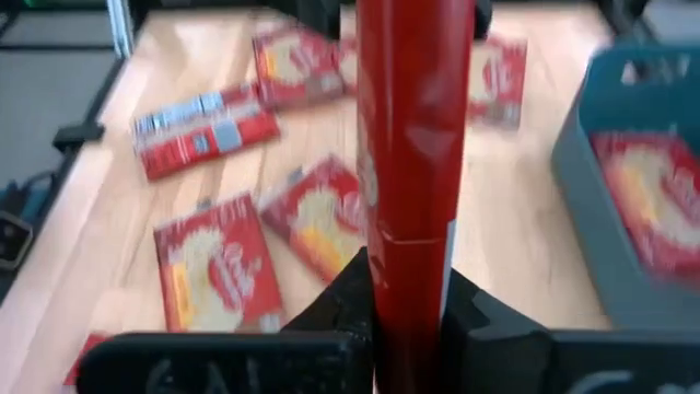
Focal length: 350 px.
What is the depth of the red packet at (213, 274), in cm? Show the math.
Physical size: about 10.2 cm
Edges: (162, 287), (270, 260)
Size in the image = sqrt((270 - 162)^2 + (287 - 260)^2) = 111 px
Depth = focal length * physical size / size in the image = 350 * 10.2 / 111 = 32.2 cm
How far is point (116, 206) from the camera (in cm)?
37.9
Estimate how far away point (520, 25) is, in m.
0.524
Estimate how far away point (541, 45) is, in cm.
50.0
